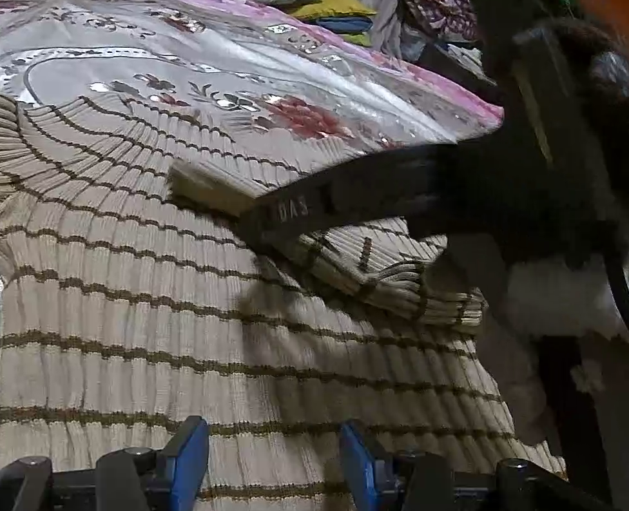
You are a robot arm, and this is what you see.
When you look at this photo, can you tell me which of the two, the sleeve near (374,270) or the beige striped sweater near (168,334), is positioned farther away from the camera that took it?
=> the sleeve
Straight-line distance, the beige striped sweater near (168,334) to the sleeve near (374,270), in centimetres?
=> about 11.2 centimeters
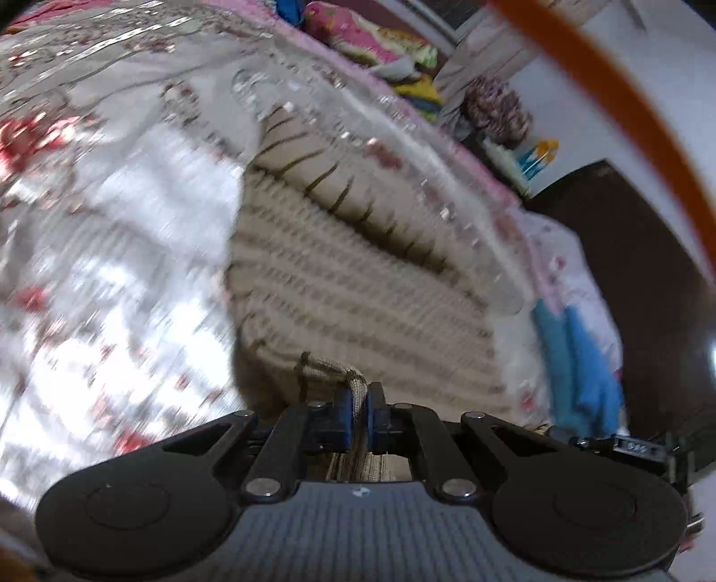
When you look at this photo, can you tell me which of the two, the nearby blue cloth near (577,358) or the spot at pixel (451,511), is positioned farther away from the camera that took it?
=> the nearby blue cloth near (577,358)
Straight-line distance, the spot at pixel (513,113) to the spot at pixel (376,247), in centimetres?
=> about 198.2 centimeters
